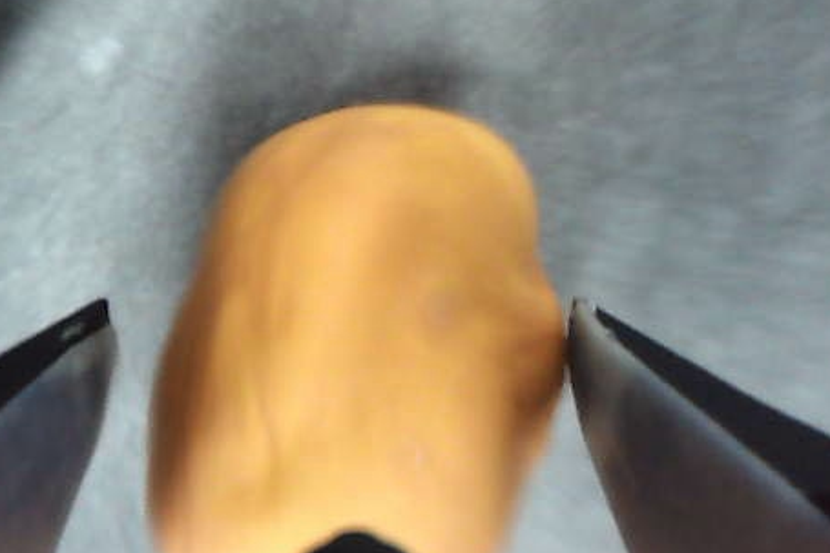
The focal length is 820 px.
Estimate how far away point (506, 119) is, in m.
0.171
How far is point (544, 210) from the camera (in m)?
0.171
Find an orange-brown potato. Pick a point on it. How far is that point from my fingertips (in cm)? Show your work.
Where the fingertips would meet: at (342, 320), depth ≈ 13.4 cm
Orange-brown potato: at (362, 369), depth ≈ 11.0 cm
Forward = object depth − fingertip depth = 11.0 − 13.4 = -2.4 cm
Right of the fingertips ≈ 0.3 cm
Down from the fingertips ≈ 0.2 cm
Straight-line distance = √(forward² + right² + down²) = √((-2.4)² + 0.3² + 0.2²) = 2.4 cm
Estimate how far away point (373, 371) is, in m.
0.110
